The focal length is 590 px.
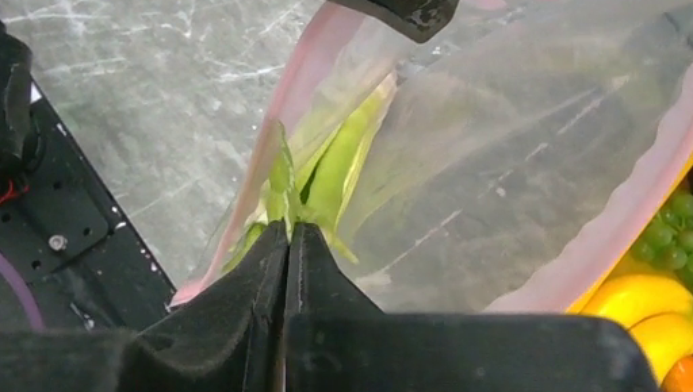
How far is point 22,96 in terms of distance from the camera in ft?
1.042

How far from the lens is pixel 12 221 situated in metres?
0.401

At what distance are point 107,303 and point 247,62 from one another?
211mm

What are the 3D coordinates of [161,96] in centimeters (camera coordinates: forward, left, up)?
(44.8, 14.4, 7.8)

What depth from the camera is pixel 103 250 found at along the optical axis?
0.417 meters

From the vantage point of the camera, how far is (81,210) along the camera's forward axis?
0.413 meters

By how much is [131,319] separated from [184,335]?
1.209 ft

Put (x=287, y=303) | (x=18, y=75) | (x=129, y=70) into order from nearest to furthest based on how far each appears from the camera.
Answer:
(x=287, y=303), (x=18, y=75), (x=129, y=70)

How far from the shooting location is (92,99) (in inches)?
17.19

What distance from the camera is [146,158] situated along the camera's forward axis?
1.434 ft

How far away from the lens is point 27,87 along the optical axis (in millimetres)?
324

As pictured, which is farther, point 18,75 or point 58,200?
point 58,200

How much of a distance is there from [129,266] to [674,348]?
388 millimetres

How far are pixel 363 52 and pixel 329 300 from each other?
0.105m

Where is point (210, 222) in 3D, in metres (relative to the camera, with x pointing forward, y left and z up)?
(0.439, 0.103, -0.019)

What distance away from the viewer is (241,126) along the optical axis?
1.498 feet

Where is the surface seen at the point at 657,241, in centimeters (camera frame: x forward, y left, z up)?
(47.7, -24.4, -3.5)

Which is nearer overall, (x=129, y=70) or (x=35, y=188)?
(x=35, y=188)

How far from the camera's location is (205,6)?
46.8 centimetres

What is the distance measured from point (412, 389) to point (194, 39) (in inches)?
18.39

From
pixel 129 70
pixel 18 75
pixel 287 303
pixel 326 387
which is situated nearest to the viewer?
pixel 326 387

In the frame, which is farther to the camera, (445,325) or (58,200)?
(58,200)

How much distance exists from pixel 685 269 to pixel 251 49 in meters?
0.389
